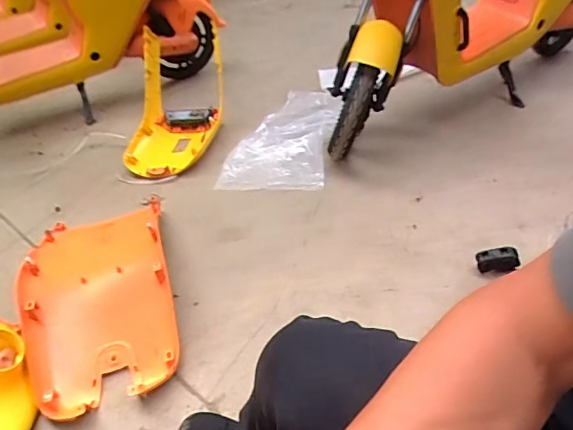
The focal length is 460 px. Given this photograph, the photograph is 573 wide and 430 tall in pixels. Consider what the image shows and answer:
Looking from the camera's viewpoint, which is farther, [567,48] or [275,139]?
[567,48]

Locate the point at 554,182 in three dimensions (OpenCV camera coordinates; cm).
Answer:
(75.4, -9.0, 128.6)

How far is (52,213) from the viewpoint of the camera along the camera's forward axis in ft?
4.82

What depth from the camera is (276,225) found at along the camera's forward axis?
1287 mm

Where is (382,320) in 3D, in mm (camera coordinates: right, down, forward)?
(204, 226, 976)

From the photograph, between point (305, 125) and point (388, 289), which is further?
point (305, 125)

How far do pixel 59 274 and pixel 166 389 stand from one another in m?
0.39

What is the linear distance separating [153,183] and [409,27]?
938mm

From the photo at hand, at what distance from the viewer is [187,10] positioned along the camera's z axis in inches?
80.68

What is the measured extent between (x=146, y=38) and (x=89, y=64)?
15.63 inches

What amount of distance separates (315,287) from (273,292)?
9.9cm

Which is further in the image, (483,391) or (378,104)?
(378,104)

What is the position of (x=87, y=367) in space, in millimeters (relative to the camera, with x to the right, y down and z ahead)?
(-404, 310, 929)

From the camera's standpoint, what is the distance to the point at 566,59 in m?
2.03

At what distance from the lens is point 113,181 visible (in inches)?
62.97

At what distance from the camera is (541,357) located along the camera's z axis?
27.0 centimetres

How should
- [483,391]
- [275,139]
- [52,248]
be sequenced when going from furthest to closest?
[275,139] > [52,248] > [483,391]

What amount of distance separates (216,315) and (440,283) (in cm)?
51.5

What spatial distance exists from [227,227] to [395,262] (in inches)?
19.06

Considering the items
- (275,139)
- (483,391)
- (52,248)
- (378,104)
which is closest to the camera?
(483,391)

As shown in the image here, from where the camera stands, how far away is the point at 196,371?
91.5cm

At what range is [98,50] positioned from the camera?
1.97m

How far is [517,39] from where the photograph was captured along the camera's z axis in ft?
5.41
